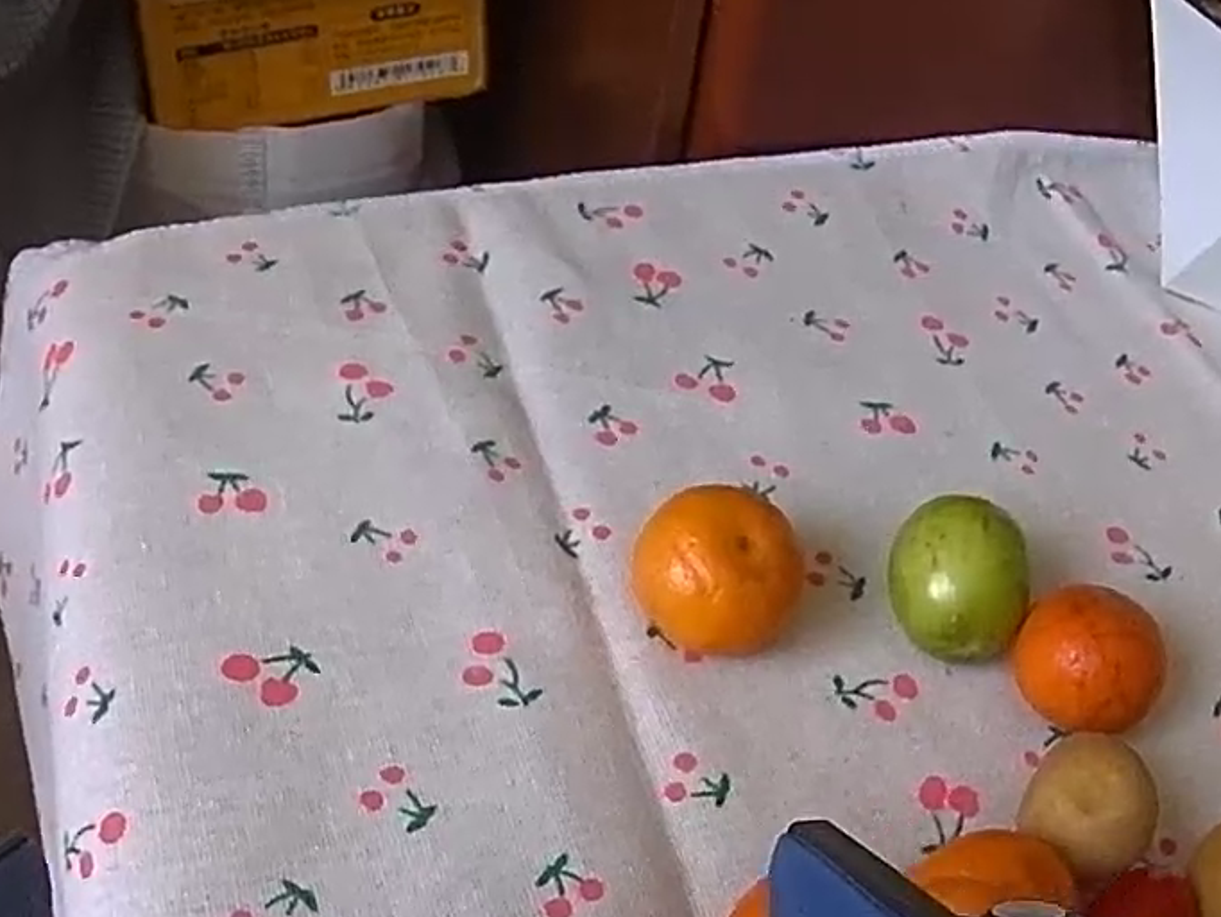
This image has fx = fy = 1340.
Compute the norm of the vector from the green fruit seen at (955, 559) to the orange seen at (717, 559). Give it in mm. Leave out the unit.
48
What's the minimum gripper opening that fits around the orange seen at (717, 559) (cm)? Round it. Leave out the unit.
3
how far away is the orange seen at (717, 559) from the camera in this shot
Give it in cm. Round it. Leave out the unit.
24
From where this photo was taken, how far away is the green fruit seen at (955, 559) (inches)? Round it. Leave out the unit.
9
